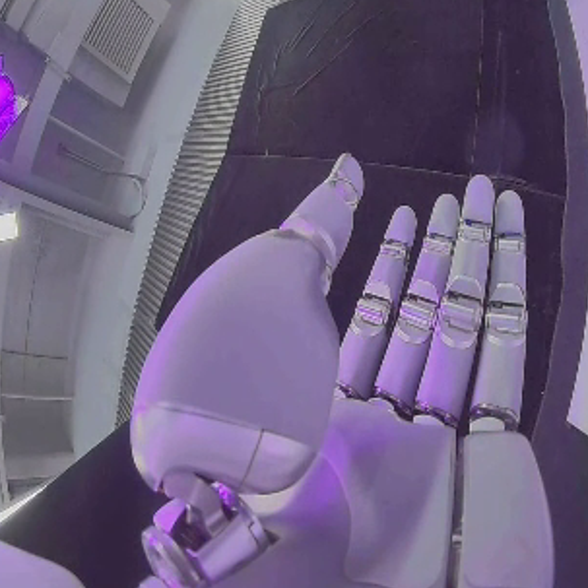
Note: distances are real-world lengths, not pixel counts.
The distance of the spot at pixel x=490, y=117 from the spot at pixel x=350, y=82 is about 483 millimeters.
In camera coordinates, the spot at pixel x=429, y=6 has a depth of 604 millimeters.
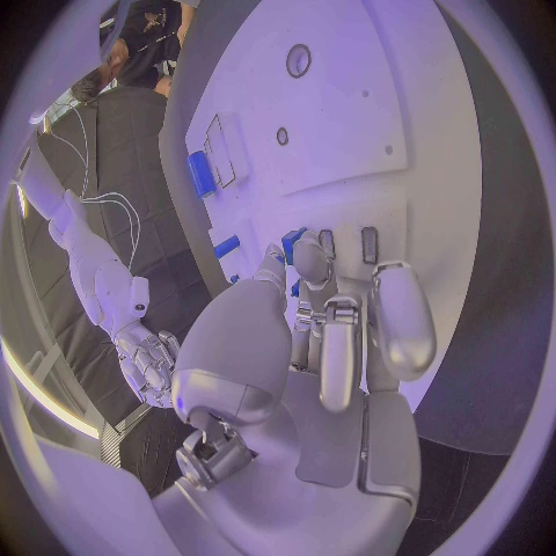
The distance of the spot at pixel x=221, y=145 from the spot at pixel x=404, y=197 is about 182 millimeters.
In camera coordinates, the spot at pixel x=322, y=111 has a depth of 79 millimeters.
